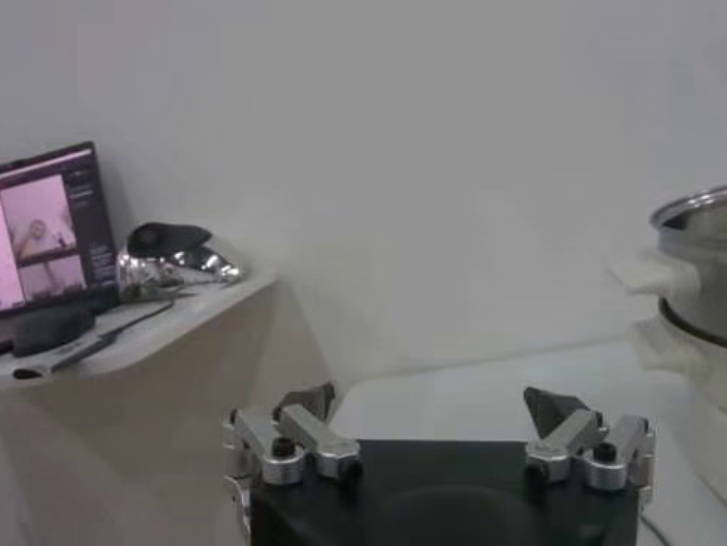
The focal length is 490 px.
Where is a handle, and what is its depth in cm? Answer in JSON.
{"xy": [655, 273], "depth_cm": 33.0}
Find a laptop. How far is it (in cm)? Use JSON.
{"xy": [25, 251], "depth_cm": 79.6}
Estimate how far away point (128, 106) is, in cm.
76.2
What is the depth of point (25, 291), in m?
0.80
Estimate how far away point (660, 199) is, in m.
0.66
